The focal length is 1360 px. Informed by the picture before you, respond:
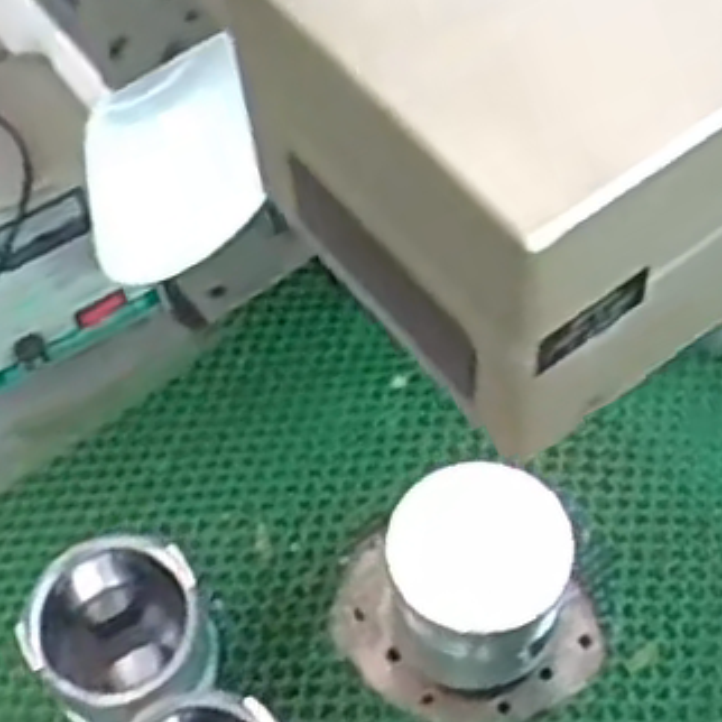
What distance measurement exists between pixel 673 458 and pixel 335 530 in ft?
0.577

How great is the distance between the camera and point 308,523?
687 mm

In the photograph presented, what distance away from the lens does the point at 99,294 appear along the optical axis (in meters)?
0.739

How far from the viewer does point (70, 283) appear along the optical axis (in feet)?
2.386

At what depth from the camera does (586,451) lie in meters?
0.700

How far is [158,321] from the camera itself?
0.771 meters

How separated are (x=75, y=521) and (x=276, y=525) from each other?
108mm

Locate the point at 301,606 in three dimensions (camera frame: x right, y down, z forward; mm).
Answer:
(-29, 118, 663)

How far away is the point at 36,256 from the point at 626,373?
1.428 feet

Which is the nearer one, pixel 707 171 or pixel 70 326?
pixel 707 171

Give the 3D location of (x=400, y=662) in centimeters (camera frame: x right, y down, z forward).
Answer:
(1.8, 14.3, 65.5)

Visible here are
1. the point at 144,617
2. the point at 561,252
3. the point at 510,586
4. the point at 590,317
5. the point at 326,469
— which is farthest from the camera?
the point at 326,469

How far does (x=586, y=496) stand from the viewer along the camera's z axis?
688mm

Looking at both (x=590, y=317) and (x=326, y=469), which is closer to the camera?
(x=590, y=317)

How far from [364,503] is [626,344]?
381 mm

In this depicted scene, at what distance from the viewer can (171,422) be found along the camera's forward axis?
0.734 metres

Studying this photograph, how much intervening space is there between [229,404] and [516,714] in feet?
0.734

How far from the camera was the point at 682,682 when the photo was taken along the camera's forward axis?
63.5 cm

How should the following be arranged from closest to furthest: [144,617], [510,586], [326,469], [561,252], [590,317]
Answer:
1. [561,252]
2. [590,317]
3. [510,586]
4. [144,617]
5. [326,469]

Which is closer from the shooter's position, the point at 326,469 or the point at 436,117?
the point at 436,117

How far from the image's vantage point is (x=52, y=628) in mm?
623

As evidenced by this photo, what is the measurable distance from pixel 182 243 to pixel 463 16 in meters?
0.373

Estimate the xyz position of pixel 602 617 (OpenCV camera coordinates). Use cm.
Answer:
(11.5, 12.2, 65.9)
